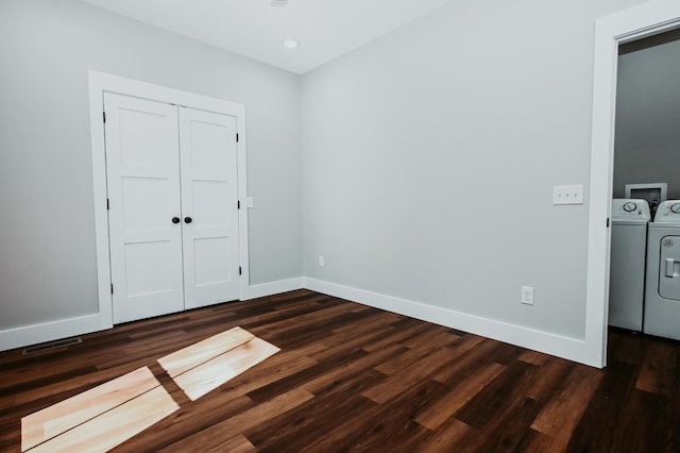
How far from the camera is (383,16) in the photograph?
2922mm

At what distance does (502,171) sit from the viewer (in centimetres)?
248

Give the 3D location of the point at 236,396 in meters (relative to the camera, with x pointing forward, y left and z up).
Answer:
(1.80, 0.57, -0.93)

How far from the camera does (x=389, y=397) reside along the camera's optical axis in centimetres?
178

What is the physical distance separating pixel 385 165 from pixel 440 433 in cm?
238

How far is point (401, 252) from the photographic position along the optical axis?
320 cm

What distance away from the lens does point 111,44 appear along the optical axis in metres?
2.83

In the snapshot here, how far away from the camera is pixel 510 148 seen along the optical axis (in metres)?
2.42

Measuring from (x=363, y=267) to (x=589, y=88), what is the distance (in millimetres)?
2394

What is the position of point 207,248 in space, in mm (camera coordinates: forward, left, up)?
(3488, 1410, -232)

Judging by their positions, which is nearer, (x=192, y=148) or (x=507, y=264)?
(x=507, y=264)

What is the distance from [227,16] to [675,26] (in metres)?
3.15

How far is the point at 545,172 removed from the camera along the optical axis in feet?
7.46

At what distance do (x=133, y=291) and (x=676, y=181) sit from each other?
533cm

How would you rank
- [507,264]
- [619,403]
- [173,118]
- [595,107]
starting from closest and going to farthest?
[619,403], [595,107], [507,264], [173,118]

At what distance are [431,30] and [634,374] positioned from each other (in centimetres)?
292

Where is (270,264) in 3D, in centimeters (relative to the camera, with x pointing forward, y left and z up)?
(401, 85, -46)

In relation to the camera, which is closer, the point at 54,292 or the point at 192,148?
the point at 54,292

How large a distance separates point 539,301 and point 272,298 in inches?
106

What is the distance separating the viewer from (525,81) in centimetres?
234

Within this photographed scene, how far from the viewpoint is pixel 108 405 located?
5.63 ft

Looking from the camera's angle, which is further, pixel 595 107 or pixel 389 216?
pixel 389 216

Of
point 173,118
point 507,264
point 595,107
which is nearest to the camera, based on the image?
point 595,107
